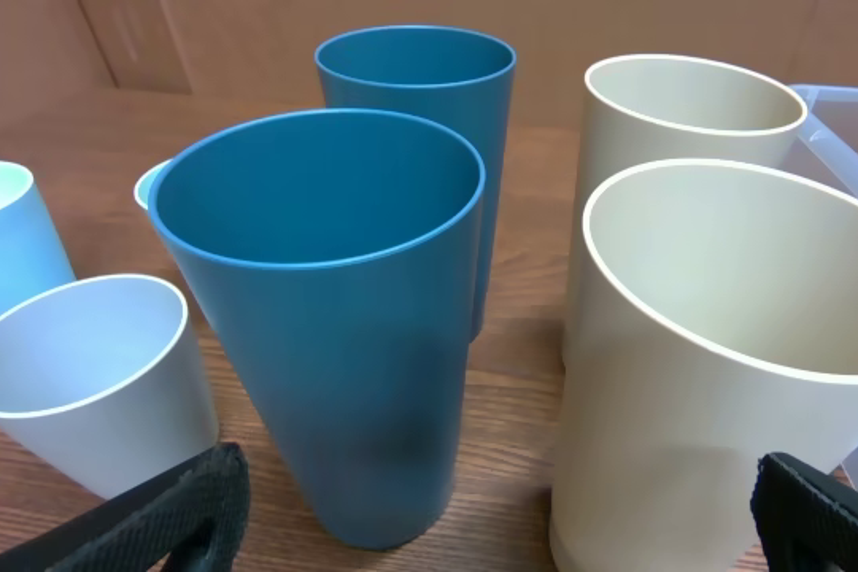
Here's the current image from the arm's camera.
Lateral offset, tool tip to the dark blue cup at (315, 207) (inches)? Roughly 2.7 in to the left.
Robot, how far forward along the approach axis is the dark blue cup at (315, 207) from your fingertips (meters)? About 0.110 m, forward only.
